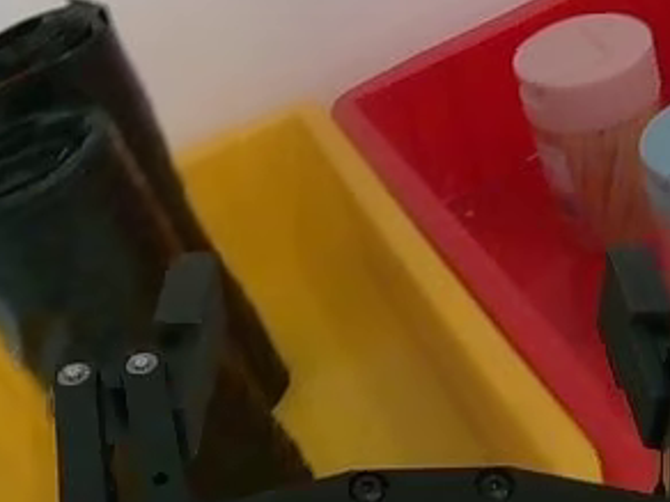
Prompt: Give the 3D distance separating the spot at column 476, row 285 and the spot at column 30, row 404. In metres, please.
Response: 0.217 metres

Prompt: Please determine whether the spot at column 466, row 195 is closer to the camera than the spot at column 134, row 150. Yes or no?
Response: no

Prompt: Work out how far the spot at column 476, row 285 is from the camera's viewpoint. In metres, please.
Response: 0.266 metres

